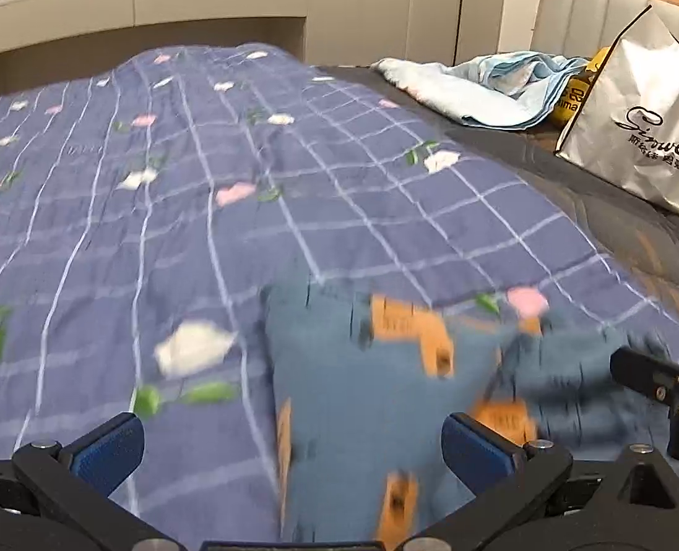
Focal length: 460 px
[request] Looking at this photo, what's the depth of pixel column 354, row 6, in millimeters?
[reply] roughly 1684mm
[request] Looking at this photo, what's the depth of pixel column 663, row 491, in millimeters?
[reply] roughly 69mm
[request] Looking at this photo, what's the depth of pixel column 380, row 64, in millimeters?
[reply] roughly 1232mm
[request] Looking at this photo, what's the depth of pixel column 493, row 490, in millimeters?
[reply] roughly 75mm
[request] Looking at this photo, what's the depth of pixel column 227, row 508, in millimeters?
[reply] roughly 171mm
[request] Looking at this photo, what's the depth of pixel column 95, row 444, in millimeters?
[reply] roughly 97mm
